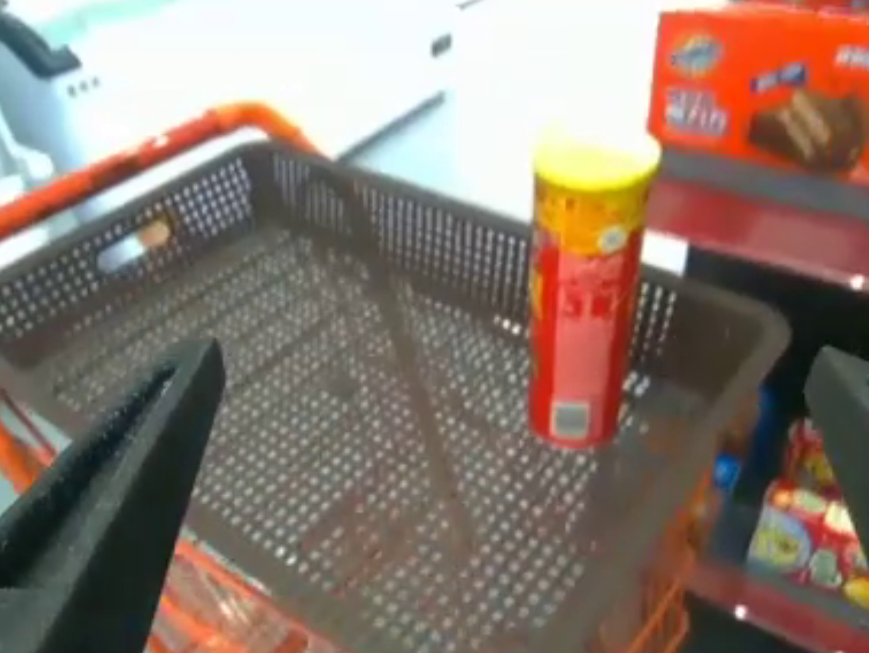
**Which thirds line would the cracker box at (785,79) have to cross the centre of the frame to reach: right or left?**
left

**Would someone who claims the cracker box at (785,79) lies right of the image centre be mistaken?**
no

